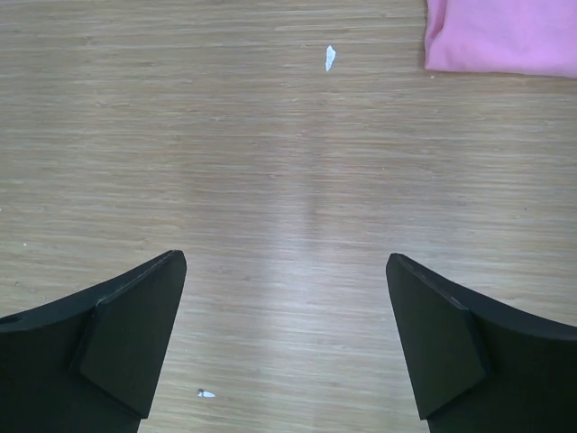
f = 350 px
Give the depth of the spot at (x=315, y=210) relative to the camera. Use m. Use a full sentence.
The spot at (x=315, y=210) has a depth from the camera of 0.415 metres.

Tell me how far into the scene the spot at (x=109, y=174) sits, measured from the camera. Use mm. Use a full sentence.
Relative to the camera, the spot at (x=109, y=174) sits at a depth of 451 millimetres.

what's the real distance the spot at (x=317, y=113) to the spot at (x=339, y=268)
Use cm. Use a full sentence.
From the spot at (x=317, y=113) to the spot at (x=339, y=268) it is 18.3 centimetres.

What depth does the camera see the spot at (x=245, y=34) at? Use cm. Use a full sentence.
From the lens, the spot at (x=245, y=34) is about 42.1 centimetres away.

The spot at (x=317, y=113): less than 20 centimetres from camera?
no

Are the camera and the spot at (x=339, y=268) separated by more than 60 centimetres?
no

